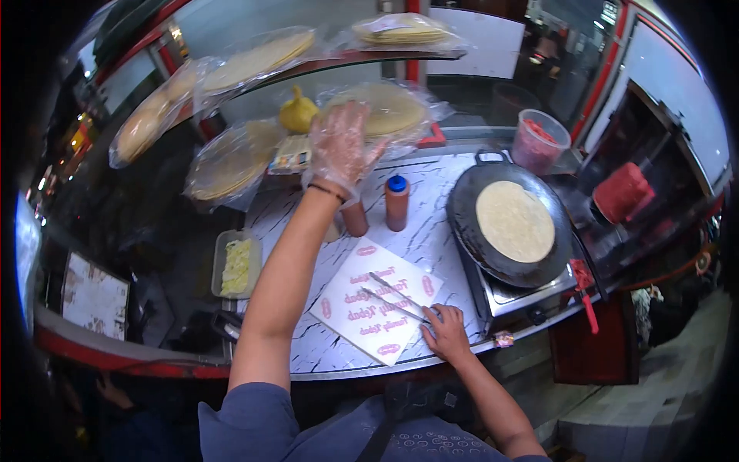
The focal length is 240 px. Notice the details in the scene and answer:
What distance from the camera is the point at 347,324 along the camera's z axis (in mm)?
560

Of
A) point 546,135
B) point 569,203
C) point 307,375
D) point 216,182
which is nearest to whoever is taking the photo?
point 216,182

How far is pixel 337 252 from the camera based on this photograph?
0.647 metres

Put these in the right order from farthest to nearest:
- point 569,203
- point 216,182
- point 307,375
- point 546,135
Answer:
point 569,203 > point 546,135 > point 307,375 > point 216,182

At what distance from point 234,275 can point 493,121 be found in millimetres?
1132

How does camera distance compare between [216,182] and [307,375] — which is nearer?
[216,182]

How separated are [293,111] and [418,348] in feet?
2.064

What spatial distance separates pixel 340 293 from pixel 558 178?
33.60 inches

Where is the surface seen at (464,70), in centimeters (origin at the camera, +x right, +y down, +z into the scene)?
(24.8, -49.1, 52.3)

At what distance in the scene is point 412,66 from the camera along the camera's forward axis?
512 mm

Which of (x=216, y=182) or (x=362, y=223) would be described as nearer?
(x=216, y=182)

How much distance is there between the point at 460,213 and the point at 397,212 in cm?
16.1

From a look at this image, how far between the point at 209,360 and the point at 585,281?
1047 millimetres

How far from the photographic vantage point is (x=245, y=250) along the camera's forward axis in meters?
0.629

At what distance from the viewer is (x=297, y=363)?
52.3 cm

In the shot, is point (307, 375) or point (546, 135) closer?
point (307, 375)

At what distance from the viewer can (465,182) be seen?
0.537 m

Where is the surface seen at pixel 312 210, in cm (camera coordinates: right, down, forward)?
(-9.7, -4.2, 33.5)

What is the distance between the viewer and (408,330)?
0.537 metres

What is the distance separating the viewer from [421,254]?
0.631 m

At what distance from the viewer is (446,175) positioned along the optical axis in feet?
2.460

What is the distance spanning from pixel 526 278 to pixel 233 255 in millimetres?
782

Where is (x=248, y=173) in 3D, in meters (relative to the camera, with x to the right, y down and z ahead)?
(-0.271, -0.138, 0.430)
